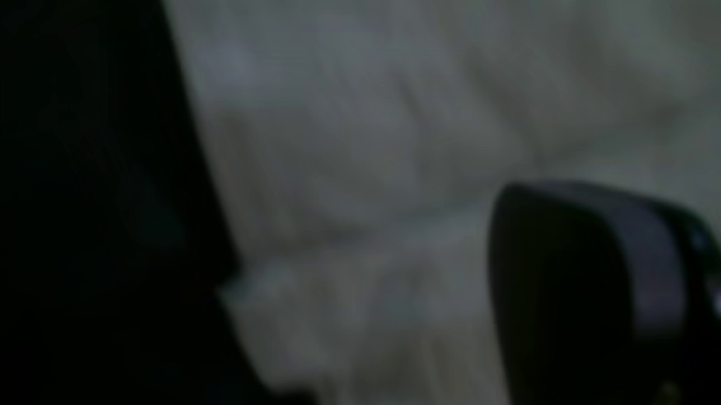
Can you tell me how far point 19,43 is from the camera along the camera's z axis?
19.3 centimetres

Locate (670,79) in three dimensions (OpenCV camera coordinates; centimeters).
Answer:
(7.1, -2.8, 18.2)

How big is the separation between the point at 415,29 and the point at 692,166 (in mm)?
75

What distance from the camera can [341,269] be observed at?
0.19 metres

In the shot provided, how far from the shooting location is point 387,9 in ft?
0.59

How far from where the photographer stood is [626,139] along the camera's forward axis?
0.604 ft

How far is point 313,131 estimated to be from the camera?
0.18 metres

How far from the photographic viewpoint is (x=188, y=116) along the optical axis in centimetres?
19.2

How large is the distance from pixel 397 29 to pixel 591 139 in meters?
0.06

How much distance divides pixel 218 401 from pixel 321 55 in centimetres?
10.6

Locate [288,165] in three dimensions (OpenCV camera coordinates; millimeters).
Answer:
(-20, -10, 184)

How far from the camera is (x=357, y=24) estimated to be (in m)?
0.18

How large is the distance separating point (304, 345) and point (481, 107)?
7.9 centimetres

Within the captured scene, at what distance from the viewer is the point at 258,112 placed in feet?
0.59

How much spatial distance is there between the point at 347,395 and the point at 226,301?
4.4 cm

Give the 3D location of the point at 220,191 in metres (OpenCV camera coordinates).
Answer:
(-0.039, -0.003, 0.189)

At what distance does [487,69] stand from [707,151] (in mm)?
56

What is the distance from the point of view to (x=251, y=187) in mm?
186
